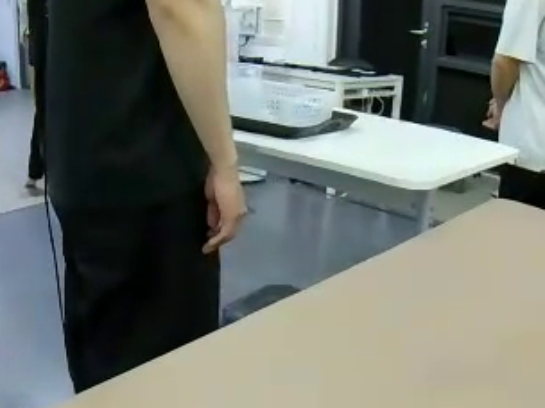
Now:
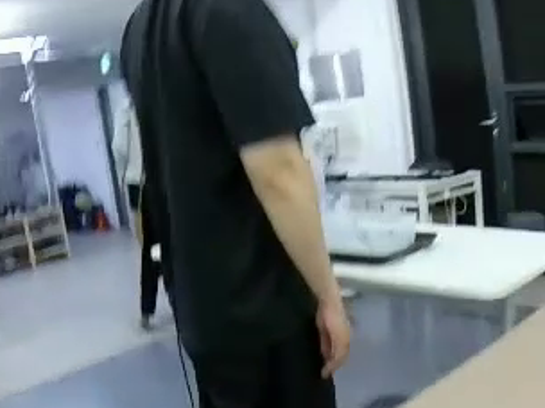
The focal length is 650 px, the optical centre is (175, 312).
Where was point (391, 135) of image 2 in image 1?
[315, 27]
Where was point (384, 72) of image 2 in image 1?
out of view
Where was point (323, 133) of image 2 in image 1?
[244, 12]
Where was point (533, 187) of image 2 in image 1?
[454, 103]
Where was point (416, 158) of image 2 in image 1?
[337, 54]
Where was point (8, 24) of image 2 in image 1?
out of view
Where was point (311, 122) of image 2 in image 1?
out of view
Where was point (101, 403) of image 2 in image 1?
out of view
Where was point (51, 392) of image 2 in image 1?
out of view
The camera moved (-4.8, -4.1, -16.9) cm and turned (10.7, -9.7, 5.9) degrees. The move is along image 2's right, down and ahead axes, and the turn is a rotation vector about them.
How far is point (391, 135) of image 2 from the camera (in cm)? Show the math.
Match in image 1: (315, 27)
Lens distortion: too large to triangulate
Depth ≈ 512.4 cm
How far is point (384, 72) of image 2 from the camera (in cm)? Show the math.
Match in image 1: out of view, so can't triangulate
Depth ≈ 499.6 cm
